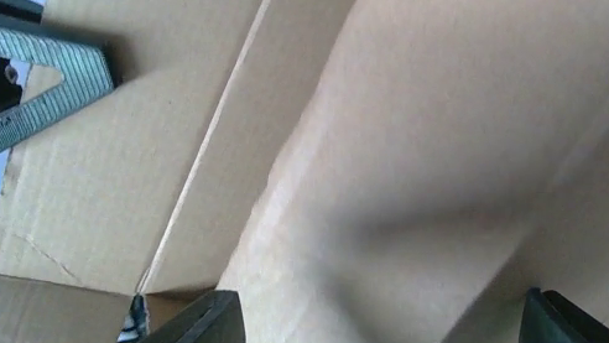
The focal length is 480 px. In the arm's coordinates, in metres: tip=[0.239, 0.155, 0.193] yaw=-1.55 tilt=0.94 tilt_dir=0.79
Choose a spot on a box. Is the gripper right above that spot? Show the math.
Box: at (499, 74)
Where the gripper would land: (405, 314)
Gap right in the picture ≈ 0.024 m
Gap up in the picture ≈ 0.047 m
Picture right, in the arm's axes = (cos(yaw), sin(yaw)) = (cos(-1.55), sin(-1.55)) = (0.021, -1.000)
Picture up, in the arm's axes = (-sin(yaw), cos(yaw)) = (1.000, 0.021)
Move = gap right × picture right + gap up × picture up = 0.024 × (0.021, -1.000) + 0.047 × (1.000, 0.021) = (0.048, -0.023) m
New position = tip + move = (0.239, 0.155) + (0.048, -0.023) = (0.287, 0.132) m
Length of the move = √(0.048² + (-0.023)²) = 0.053 m
Lined up (within 0.02 m)? 0.053 ≥ 0.02, so no
